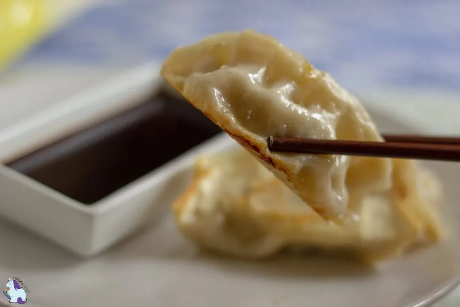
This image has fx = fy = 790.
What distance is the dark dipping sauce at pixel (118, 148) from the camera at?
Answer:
~25.7cm
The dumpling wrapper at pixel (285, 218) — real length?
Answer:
~7.8cm
